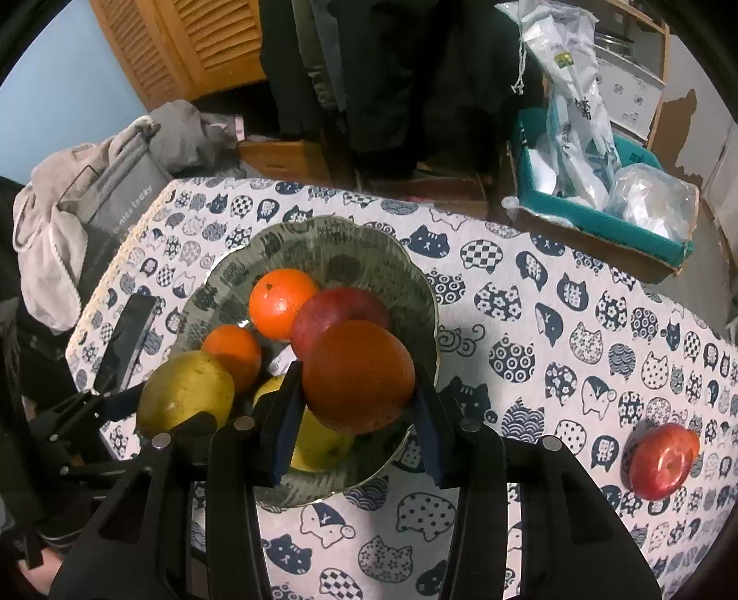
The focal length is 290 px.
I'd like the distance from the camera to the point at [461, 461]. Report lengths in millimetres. 64 millimetres
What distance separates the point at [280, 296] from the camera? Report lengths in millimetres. 224 millimetres
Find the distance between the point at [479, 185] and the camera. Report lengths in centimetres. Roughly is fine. 59 centimetres
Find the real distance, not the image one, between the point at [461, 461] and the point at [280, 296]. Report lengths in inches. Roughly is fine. 8 inches
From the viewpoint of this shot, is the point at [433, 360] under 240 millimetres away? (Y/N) Y
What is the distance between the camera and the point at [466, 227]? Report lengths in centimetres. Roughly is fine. 26 centimetres
